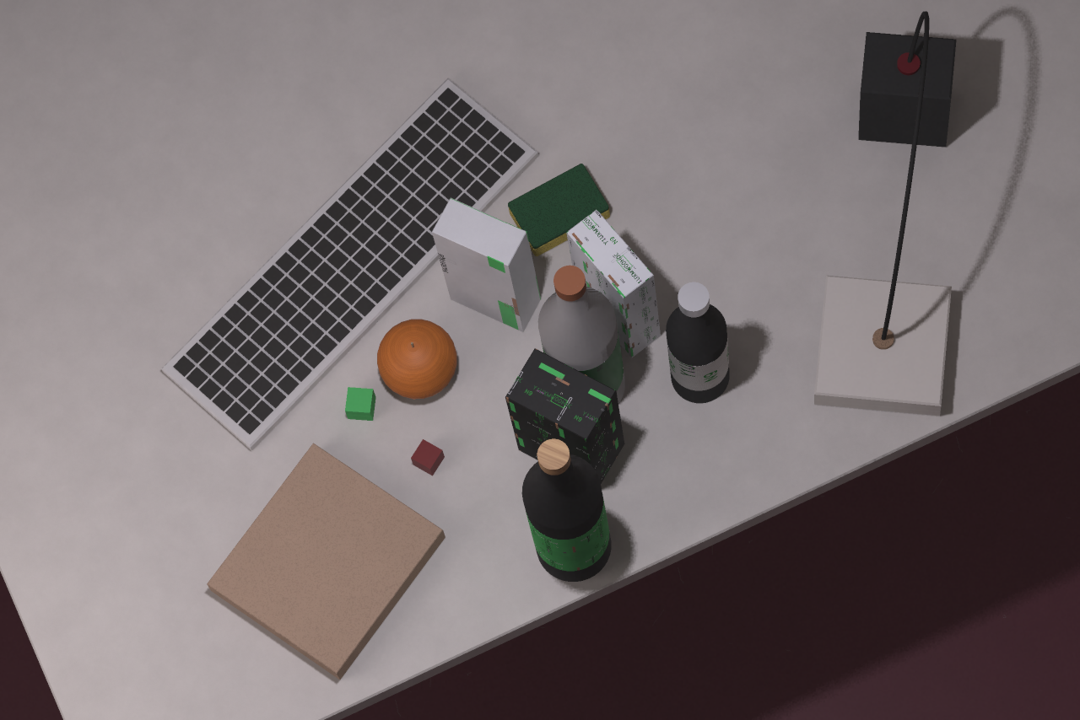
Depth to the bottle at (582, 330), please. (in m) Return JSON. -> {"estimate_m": 3.24}
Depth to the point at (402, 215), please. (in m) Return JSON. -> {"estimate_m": 3.52}
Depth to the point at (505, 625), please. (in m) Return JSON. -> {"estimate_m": 3.38}
